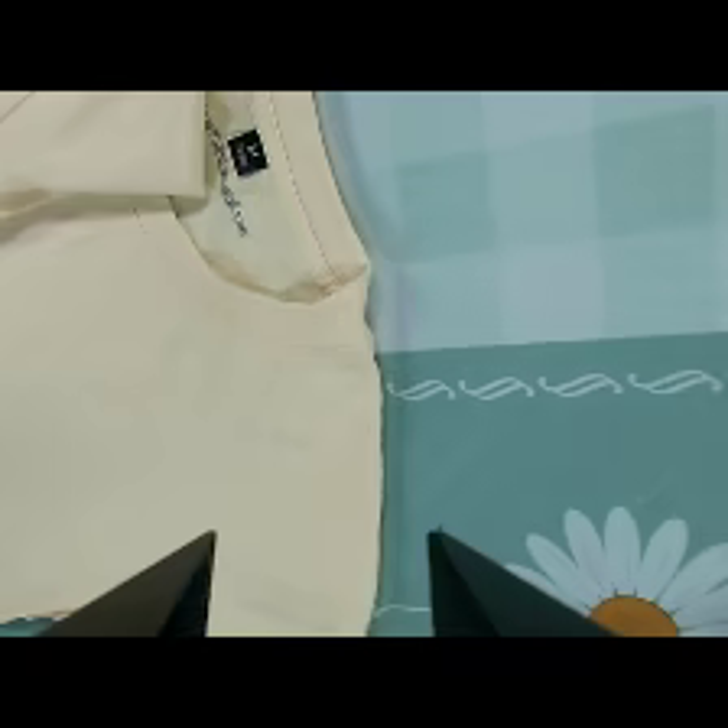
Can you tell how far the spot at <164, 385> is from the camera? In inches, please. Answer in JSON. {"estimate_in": 16.3}
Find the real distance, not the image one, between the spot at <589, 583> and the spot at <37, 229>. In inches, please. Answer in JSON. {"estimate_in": 13.6}
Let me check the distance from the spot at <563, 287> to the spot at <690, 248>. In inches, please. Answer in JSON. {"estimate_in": 1.8}
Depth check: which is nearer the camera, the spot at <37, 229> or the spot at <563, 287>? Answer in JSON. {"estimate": "spot at <563, 287>"}
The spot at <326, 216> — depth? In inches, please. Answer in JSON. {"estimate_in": 13.3}
